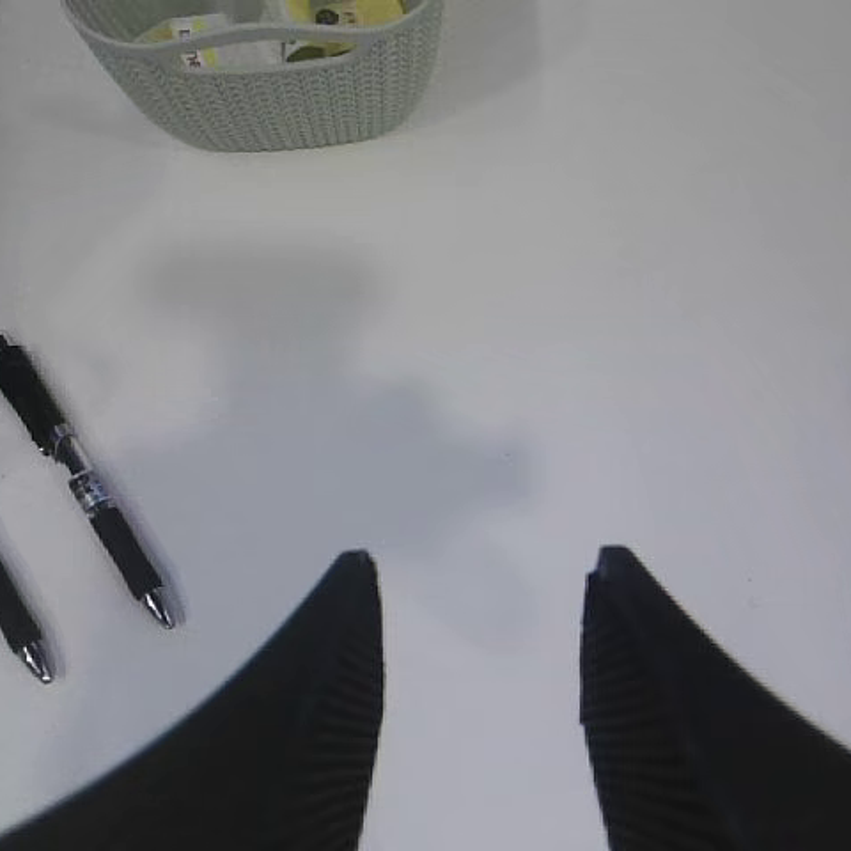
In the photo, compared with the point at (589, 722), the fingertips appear higher.
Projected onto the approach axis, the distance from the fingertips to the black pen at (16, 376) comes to 24.2 cm.
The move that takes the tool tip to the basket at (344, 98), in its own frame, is 5.1 cm to the left, 3.4 cm up and 28.9 cm forward.
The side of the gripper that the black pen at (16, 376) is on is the left.
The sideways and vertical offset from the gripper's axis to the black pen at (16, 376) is 18.9 cm to the left and 7.3 cm down.
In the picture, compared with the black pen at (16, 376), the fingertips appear lower.
